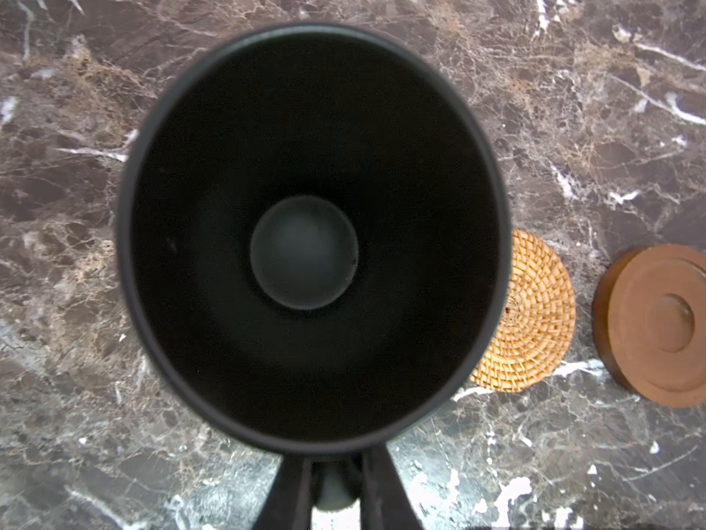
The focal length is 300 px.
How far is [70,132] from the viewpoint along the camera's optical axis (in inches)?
7.13

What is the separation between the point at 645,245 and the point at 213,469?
13.60 inches

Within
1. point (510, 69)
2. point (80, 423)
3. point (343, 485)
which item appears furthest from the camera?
point (510, 69)

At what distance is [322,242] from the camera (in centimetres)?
15.4

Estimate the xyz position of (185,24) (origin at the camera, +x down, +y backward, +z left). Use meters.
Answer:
(-0.155, -0.197, 0.116)

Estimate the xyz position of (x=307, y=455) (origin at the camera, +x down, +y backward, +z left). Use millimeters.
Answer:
(40, -67, 11)

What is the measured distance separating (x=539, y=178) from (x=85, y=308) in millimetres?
325

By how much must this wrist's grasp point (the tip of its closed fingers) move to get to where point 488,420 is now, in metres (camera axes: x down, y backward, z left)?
(0.051, -0.120, -0.101)

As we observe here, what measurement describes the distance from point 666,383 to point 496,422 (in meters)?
0.12

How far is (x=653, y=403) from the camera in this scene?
0.773 feet

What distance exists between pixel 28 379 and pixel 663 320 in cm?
43.2

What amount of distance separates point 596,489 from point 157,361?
0.983ft

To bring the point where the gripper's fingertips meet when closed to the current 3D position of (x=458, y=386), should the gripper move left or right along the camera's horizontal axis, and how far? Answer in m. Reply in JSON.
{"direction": "right", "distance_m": 0.031}

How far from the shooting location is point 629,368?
0.22m

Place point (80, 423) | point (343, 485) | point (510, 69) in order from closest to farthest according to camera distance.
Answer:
point (343, 485)
point (80, 423)
point (510, 69)

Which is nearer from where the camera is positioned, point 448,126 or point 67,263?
point 448,126

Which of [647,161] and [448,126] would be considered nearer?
[448,126]

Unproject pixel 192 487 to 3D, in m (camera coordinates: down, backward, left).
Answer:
(0.131, -0.180, 0.101)

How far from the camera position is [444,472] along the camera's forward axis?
20.7 centimetres

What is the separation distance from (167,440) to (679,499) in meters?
0.36

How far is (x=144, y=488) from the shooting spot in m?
0.18

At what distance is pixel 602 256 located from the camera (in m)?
0.24

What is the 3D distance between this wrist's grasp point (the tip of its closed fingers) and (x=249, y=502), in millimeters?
142

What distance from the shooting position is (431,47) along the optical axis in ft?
0.74

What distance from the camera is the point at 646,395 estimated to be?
0.727 ft

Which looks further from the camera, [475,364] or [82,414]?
[82,414]

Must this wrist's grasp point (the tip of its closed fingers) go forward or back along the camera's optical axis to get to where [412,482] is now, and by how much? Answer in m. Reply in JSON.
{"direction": "forward", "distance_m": 0.109}
